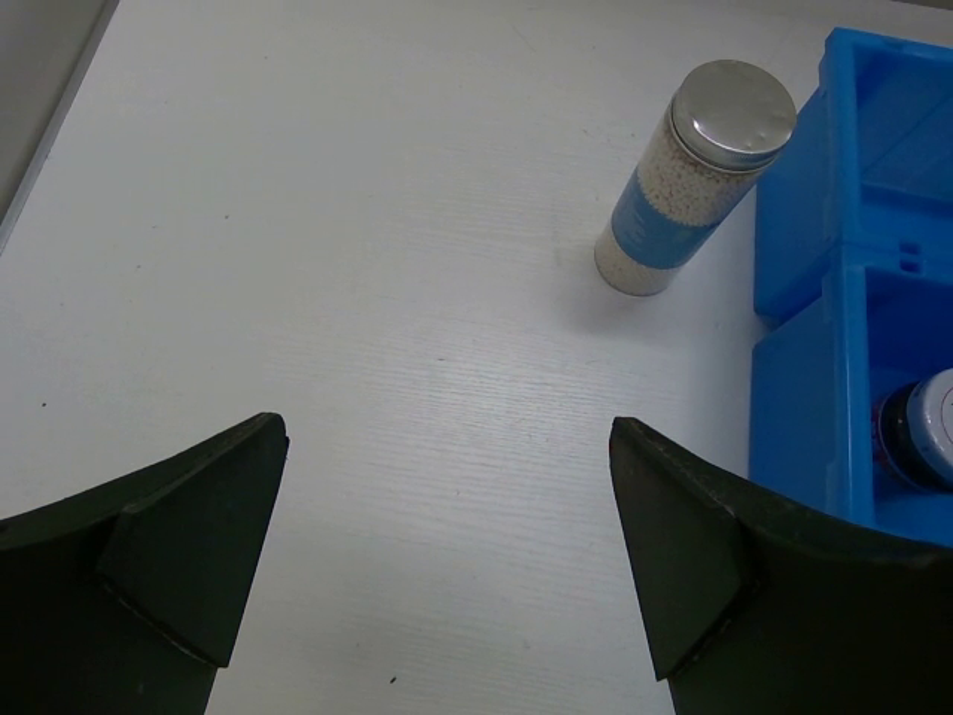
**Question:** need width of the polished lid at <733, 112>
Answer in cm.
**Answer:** 5.5

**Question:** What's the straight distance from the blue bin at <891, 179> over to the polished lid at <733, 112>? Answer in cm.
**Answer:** 25.1

